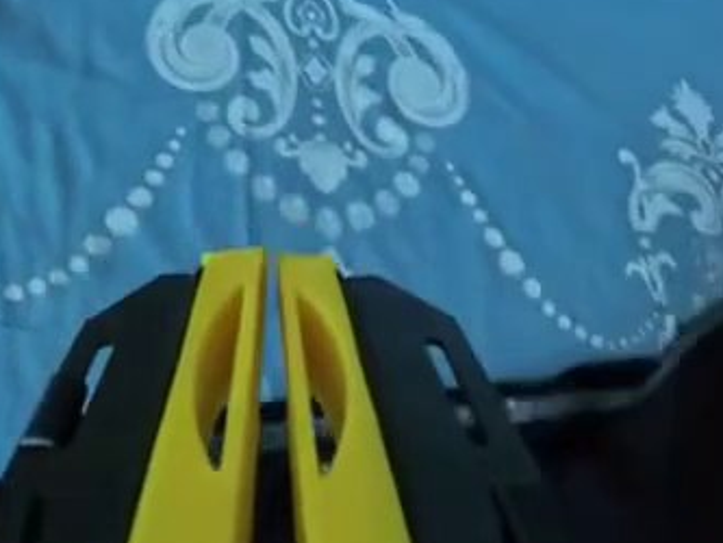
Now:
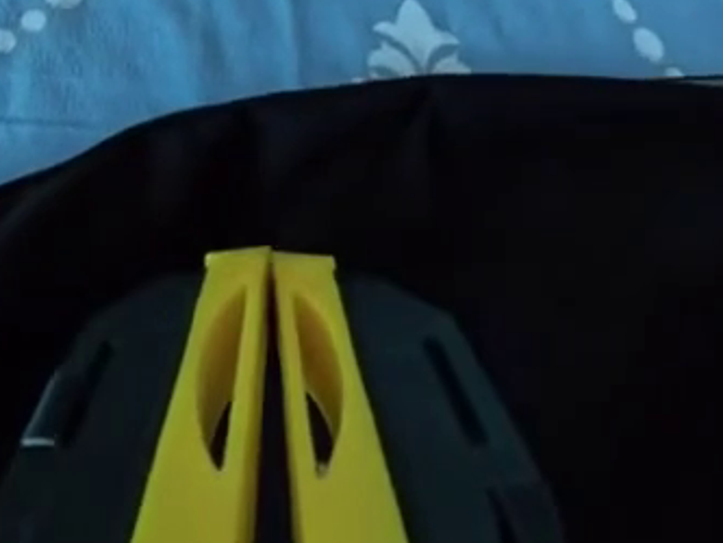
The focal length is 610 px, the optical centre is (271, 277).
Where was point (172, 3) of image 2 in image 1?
[170, 256]
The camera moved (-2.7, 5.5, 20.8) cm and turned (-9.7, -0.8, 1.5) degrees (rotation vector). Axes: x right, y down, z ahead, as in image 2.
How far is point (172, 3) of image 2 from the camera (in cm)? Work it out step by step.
Match in image 1: (170, 256)
Lens distortion: too large to triangulate
Depth by eye ~ 34.9 cm
